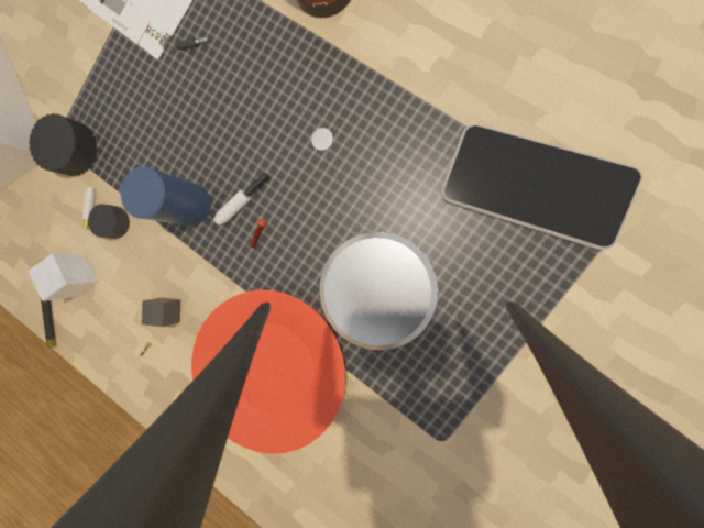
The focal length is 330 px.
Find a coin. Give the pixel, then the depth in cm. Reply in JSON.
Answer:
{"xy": [322, 139], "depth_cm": 31.8}

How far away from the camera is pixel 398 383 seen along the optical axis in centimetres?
31.1

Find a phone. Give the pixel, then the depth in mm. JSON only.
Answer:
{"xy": [541, 186], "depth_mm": 276}

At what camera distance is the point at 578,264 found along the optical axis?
28.0 centimetres

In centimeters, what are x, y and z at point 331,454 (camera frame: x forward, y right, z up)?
(32.6, -2.0, -18.9)

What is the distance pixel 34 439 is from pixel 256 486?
1.558 ft

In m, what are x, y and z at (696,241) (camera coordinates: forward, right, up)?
(0.264, 0.276, 0.018)

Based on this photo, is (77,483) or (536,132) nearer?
(536,132)

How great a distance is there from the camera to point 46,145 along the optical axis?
35.2 cm

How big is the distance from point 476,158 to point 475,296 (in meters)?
0.121

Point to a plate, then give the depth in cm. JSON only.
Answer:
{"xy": [279, 372], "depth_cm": 33.0}

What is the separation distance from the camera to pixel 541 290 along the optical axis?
286mm

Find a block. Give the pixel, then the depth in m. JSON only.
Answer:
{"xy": [161, 311], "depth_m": 0.330}

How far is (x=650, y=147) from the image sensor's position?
268 mm

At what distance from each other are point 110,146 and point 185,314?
0.204m

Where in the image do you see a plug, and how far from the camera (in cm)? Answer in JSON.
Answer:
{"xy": [238, 201], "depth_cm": 32.5}

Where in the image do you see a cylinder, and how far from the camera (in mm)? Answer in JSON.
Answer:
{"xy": [164, 197], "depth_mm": 280}

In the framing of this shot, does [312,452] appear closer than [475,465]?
No

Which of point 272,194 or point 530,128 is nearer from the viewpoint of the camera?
point 530,128

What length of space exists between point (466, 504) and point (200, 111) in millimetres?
463

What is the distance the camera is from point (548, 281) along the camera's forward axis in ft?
0.934

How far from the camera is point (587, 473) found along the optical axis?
28.3 centimetres

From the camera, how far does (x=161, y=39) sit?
350 mm
